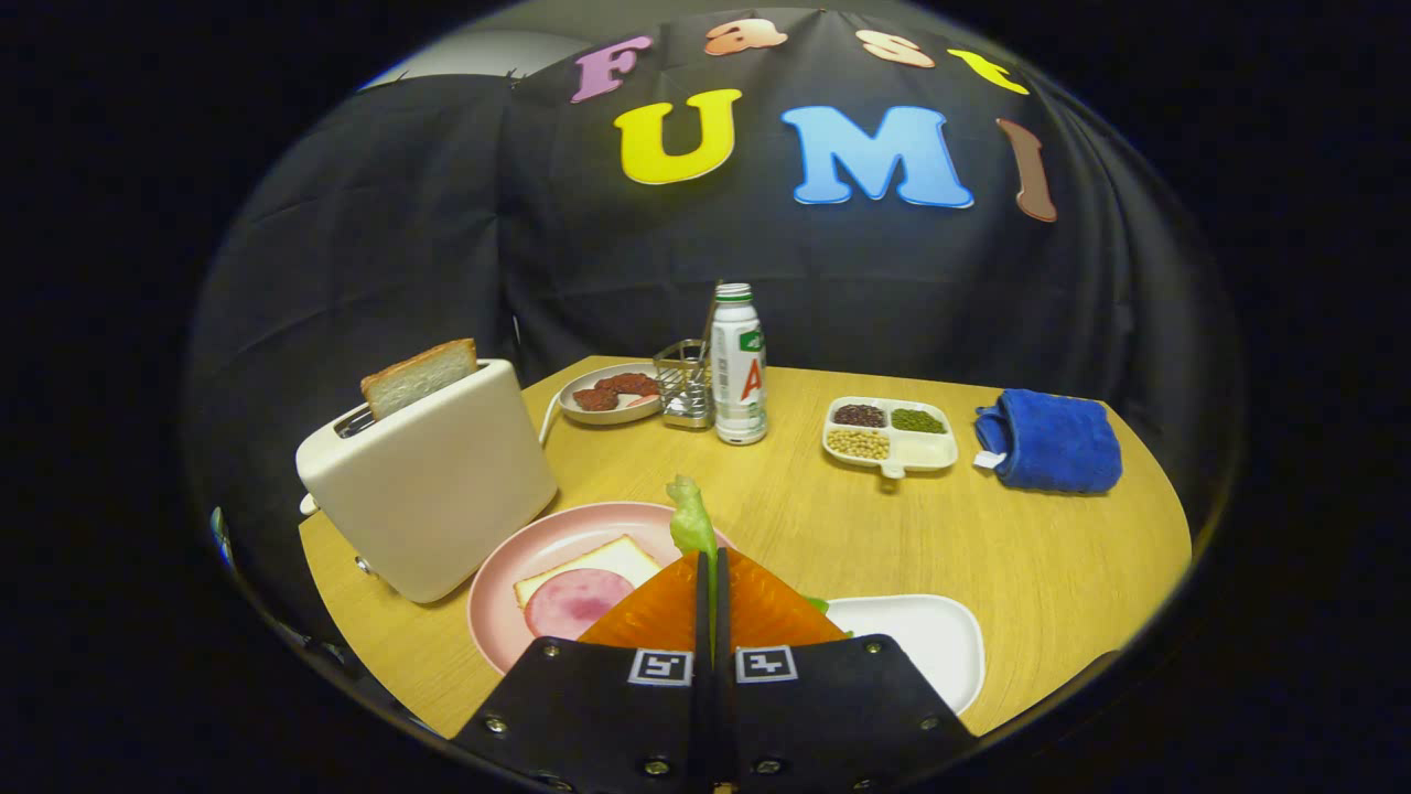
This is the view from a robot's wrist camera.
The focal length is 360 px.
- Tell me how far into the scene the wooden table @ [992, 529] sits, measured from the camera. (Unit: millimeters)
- 231 mm
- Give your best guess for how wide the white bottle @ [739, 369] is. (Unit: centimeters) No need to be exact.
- 6 cm
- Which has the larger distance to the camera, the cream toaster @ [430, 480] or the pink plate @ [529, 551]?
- The pink plate
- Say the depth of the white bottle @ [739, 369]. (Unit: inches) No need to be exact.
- 15 in
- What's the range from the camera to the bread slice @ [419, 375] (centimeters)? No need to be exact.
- 20 cm
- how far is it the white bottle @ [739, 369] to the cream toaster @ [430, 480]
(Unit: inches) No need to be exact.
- 13 in
